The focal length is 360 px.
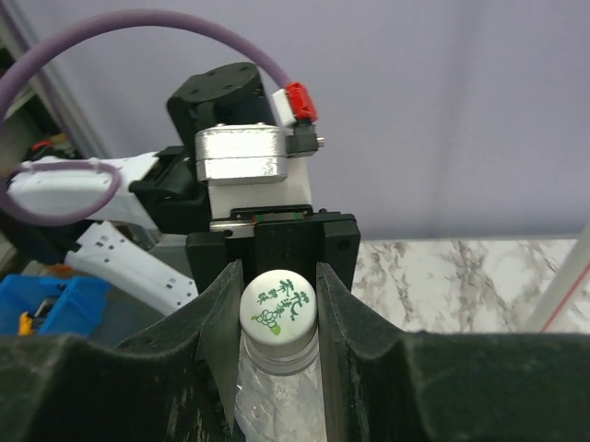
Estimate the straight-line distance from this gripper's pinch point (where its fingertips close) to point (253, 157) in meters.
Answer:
0.05

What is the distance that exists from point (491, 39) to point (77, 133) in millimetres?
688

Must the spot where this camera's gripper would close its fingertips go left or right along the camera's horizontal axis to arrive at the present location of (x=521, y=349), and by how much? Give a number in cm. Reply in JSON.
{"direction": "right", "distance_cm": 2.6}

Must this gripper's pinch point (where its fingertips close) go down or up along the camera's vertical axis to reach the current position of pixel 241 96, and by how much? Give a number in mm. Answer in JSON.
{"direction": "up", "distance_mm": 101}

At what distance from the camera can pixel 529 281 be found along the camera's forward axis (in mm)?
644

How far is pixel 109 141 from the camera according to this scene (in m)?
0.68

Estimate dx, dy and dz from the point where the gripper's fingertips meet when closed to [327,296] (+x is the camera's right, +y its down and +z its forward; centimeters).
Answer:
(1.4, 0.1, -4.6)

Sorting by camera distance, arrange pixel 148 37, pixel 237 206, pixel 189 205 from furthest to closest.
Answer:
pixel 148 37 > pixel 189 205 > pixel 237 206

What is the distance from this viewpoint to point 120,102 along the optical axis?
618 mm

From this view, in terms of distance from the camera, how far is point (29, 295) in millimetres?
727

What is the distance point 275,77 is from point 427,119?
1.543 ft

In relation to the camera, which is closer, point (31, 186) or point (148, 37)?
point (31, 186)

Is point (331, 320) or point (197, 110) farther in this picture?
point (197, 110)

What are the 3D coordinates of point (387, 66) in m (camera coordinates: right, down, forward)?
(0.133, -0.232, 0.531)

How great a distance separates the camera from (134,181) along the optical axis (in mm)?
321

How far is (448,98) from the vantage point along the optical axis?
55.8cm

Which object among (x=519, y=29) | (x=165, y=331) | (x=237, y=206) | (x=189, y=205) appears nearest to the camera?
(x=165, y=331)

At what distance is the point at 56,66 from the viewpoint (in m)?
0.58

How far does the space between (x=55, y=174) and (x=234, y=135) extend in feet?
1.01

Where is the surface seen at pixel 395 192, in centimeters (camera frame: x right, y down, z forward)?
(19.0, -6.0, 70.2)

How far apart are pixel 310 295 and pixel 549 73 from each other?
1.925 feet

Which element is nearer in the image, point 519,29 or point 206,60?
point 519,29

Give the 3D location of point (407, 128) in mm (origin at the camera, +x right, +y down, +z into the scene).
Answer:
(183, -159, 601)

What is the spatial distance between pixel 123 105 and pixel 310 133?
22.31 inches

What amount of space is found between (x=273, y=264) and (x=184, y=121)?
11.8 centimetres

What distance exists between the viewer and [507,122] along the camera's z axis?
1.907ft

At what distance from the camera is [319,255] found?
221 mm
